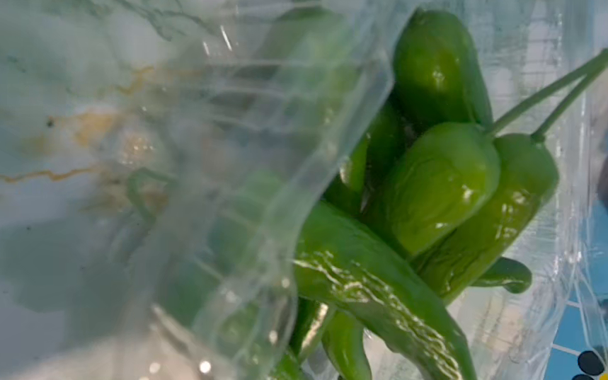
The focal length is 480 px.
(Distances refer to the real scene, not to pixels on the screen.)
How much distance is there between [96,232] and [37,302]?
0.055 ft

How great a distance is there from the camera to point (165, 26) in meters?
0.10

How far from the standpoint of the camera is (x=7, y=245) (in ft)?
0.27

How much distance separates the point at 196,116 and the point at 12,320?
0.06 meters

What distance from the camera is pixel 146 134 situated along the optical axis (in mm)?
100

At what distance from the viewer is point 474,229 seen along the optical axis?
142mm

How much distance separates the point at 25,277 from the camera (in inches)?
3.30

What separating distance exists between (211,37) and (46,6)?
1.44 inches

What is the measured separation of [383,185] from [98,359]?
82 mm

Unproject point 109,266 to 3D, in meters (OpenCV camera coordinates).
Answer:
(-0.041, 0.015, 0.097)

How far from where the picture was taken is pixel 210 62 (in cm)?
10.9

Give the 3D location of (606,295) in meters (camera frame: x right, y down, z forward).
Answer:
(0.353, 0.119, 0.583)

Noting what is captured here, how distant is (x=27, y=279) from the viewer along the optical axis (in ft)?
0.28

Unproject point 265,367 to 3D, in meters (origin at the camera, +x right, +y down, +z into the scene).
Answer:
(-0.010, 0.042, 0.117)

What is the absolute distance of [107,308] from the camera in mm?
99

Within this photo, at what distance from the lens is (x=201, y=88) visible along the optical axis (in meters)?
0.11
